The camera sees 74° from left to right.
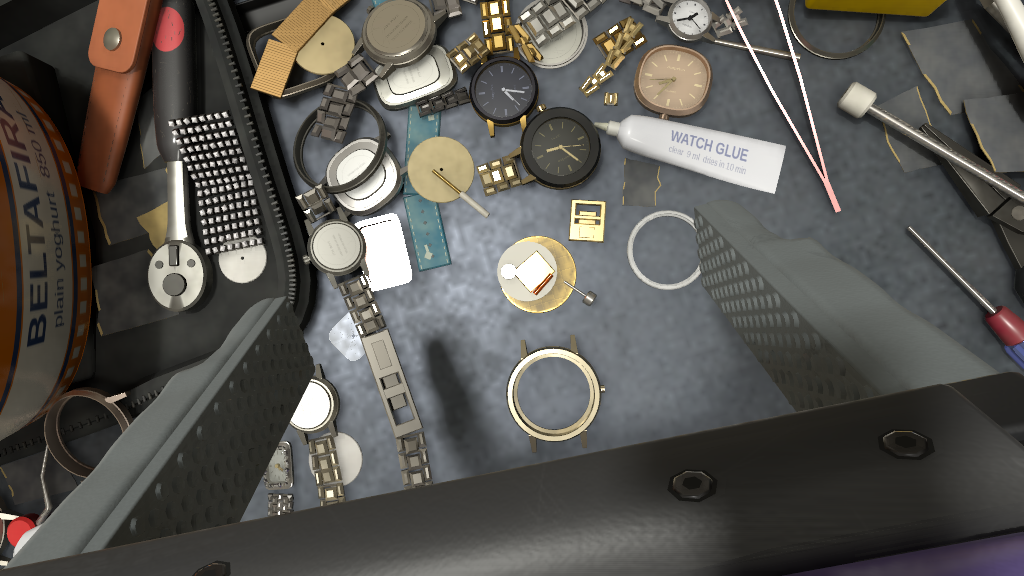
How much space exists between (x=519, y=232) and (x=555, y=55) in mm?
79

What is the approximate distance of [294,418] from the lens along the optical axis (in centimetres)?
29.0

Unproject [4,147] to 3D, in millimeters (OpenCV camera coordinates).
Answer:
(-186, -52, 249)

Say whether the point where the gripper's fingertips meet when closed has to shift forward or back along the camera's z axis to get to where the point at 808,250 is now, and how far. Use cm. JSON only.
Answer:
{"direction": "back", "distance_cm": 5.0}

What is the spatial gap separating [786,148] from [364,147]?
0.181m

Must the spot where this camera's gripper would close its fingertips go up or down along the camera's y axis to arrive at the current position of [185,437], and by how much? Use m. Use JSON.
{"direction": "down", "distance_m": 0.026}

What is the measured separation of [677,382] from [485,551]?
233mm

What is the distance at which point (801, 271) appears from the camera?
0.416 feet

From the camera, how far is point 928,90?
0.285 metres

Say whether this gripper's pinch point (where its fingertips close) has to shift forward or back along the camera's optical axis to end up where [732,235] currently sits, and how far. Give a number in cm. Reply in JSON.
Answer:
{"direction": "back", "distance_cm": 3.3}

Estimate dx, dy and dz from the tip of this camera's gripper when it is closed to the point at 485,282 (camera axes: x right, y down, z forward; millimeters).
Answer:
(-7, -3, 108)

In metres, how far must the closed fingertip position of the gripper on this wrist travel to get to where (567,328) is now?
0.110

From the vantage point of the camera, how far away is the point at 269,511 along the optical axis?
0.293m

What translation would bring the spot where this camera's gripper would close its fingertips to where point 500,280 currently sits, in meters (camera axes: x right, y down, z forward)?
(-0.001, -0.004, 0.104)

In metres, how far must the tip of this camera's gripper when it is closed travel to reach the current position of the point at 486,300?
0.108

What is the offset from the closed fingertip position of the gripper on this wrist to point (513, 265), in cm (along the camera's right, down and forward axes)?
(0.5, -1.0, 10.3)

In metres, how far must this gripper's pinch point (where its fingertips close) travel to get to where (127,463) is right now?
0.097

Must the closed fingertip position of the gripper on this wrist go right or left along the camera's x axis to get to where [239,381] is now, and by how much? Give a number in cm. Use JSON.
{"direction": "left", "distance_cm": 5.5}

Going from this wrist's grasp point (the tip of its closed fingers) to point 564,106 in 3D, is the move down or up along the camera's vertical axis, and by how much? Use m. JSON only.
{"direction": "up", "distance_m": 0.080}

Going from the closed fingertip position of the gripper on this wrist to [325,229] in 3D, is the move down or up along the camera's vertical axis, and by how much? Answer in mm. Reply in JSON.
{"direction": "up", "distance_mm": 26}
